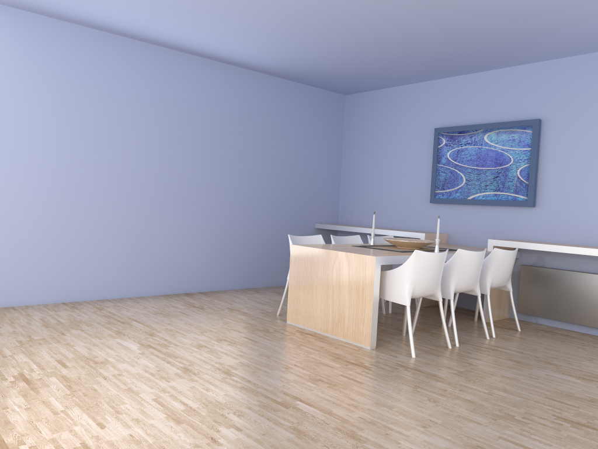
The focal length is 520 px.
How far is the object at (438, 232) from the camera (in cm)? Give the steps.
Edge pixels: (438, 215), (436, 253)
True span ≈ 33.7 cm
Span in the image = √((438 - 436)² + (253 - 215)²) = 38 px
Distance from the camera = focal length · true span / span in the image = 520 · 33.7 / 38 = 461.2 cm
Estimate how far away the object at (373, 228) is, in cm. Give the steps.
Edge pixels: (375, 211), (371, 244)
True span ≈ 33.5 cm
Span in the image = √((375 - 371)² + (244 - 211)²) = 33 px
Distance from the camera = focal length · true span / span in the image = 520 · 33.5 / 33 = 527.9 cm
